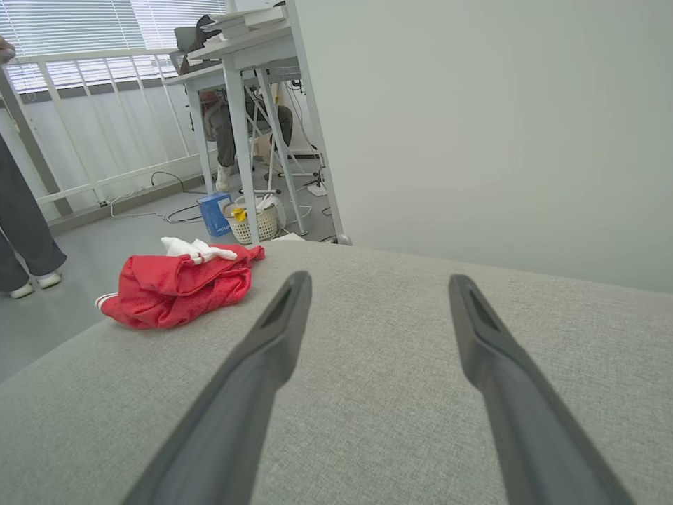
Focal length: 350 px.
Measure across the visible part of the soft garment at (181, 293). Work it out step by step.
Physical span ≈ 7.6 cm
Edge pixels: (177, 256), (185, 323)
Span in the image = √((185 - 177)² + (323 - 256)²) = 67 px
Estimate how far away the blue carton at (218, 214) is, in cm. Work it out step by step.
Physical span ≈ 19.2 cm
Edge pixels: (212, 195), (225, 233)
Span in the image = √((225 - 212)² + (233 - 195)²) = 40 px
Distance from the camera = focal length × physical span / span in the image = 350 × 19.2 / 40 = 168.0 cm
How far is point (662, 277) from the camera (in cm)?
47.1
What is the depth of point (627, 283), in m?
0.501
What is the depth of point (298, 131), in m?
2.731
